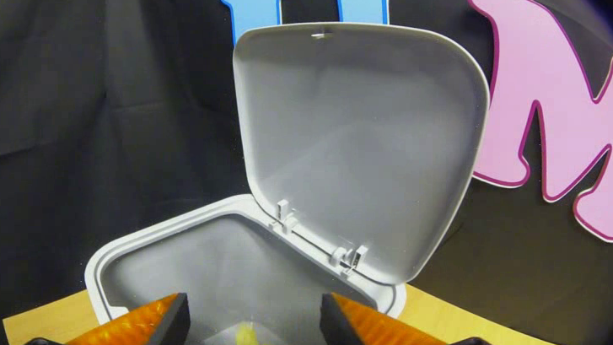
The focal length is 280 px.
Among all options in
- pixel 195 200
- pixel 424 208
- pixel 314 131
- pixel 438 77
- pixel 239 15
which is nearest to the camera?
pixel 438 77

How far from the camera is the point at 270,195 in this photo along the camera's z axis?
0.895ft

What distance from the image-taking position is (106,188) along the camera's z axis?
1.826 feet

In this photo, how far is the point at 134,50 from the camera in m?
0.424

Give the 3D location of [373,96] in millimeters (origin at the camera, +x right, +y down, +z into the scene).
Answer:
(41, -51, 150)

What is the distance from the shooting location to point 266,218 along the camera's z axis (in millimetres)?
272

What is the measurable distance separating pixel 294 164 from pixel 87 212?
72.0 centimetres

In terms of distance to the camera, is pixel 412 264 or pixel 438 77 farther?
pixel 412 264

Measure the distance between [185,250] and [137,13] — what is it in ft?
1.745

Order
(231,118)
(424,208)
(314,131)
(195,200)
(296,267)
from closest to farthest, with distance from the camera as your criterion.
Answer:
(424,208) → (314,131) → (296,267) → (231,118) → (195,200)

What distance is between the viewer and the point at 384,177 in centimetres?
16.8

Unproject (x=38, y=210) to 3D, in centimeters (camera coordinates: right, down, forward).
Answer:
(-73.8, 10.4, 45.8)

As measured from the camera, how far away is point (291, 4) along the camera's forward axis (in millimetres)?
353

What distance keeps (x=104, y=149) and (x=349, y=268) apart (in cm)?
61.3

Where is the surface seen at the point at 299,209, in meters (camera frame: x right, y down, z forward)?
(-0.006, 0.039, 0.247)

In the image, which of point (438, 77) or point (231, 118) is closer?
point (438, 77)

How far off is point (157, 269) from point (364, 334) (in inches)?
9.00

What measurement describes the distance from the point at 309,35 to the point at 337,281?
0.677ft

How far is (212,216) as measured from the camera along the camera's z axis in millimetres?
267

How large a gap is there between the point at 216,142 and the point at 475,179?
0.475 metres

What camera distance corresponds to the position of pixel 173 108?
1.720 feet

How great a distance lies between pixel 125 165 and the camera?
0.526 m

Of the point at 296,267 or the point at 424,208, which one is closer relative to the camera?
the point at 424,208
